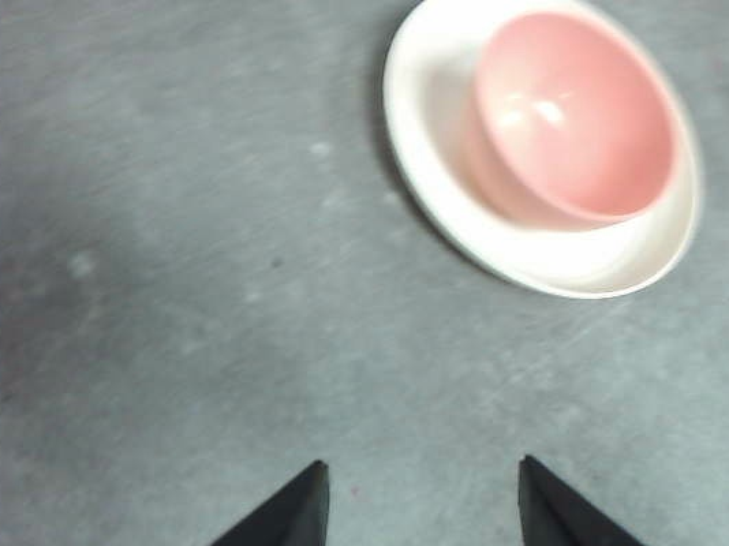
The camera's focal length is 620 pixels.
- forward distance from the fingertips along the tool axis to the white plate near (602, 262) (mm): 244
- EE-frame vertical error the bowl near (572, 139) (mm): up by 46
- sideways alignment to the bowl (mm): right by 88
- the white plate near (602, 262) left-right offset relative to the gripper (mm): right by 101
